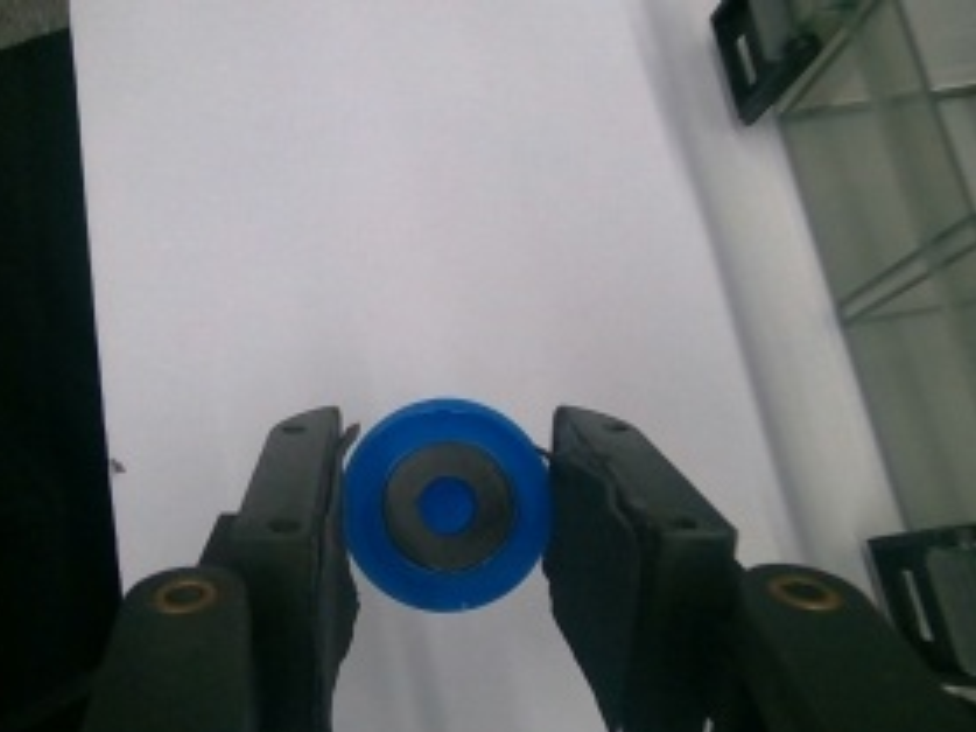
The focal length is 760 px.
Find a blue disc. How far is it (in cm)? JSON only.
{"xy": [481, 506], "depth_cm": 8.6}
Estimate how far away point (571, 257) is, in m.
0.16
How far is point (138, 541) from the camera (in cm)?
14.9
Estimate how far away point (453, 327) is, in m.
0.16
